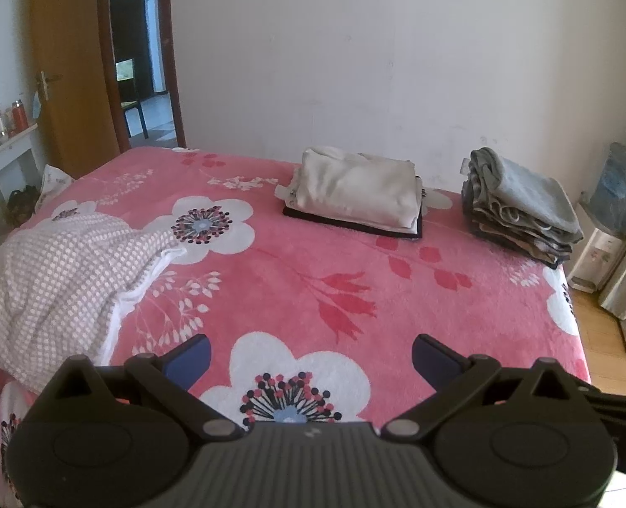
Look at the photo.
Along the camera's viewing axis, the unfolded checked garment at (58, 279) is 36.0 centimetres out.
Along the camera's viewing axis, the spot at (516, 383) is 7.3 centimetres out.
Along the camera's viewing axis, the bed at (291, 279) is 51.9 centimetres out.
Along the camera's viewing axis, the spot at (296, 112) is 146.6 centimetres out.
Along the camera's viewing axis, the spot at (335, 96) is 135.2 centimetres out.
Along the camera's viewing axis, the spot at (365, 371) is 39.6 centimetres out.
